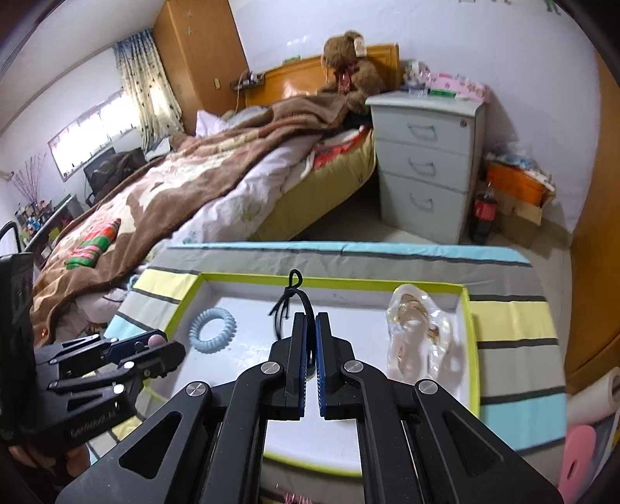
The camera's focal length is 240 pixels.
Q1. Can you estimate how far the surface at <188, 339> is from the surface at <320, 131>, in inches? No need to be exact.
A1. about 33 in

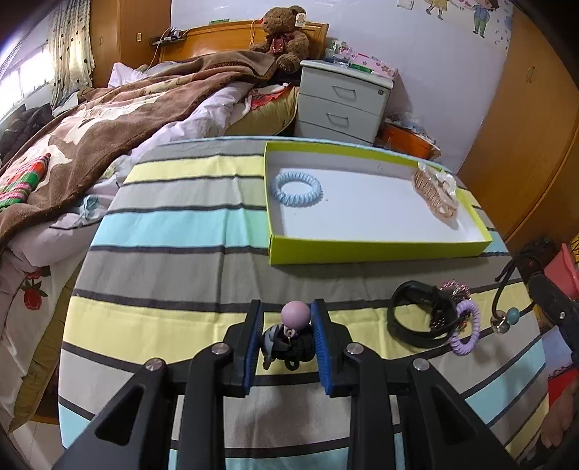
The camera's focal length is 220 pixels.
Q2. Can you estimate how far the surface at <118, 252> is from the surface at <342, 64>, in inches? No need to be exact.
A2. about 46 in

